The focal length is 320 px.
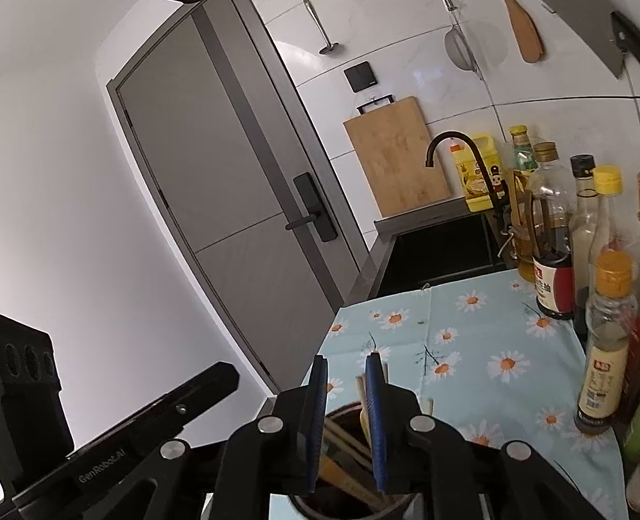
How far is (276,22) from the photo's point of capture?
0.92m

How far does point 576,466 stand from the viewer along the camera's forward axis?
0.605 feet

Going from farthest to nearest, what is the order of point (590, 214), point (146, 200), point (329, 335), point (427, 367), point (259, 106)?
point (146, 200)
point (259, 106)
point (329, 335)
point (427, 367)
point (590, 214)

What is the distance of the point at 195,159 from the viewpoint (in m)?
1.31

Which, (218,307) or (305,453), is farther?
(218,307)

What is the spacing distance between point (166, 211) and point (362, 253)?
3.361 feet

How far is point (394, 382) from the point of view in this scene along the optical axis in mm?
447

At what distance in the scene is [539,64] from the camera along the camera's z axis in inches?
13.09

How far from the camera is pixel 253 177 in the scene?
1.26 metres

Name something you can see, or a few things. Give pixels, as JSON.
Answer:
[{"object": "dark utensil holder", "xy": [347, 517]}]

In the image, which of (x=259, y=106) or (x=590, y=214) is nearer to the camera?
(x=590, y=214)

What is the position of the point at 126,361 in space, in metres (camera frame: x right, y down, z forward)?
(-0.900, 0.440, 1.203)

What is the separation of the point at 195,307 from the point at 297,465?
1721 millimetres

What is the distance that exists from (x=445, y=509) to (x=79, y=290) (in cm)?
151.0

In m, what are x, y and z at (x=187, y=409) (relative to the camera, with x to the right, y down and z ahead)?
(-0.070, 0.075, 0.140)

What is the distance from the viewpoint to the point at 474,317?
1.611 feet

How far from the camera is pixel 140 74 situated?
1.19m

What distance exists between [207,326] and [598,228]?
1.75 meters
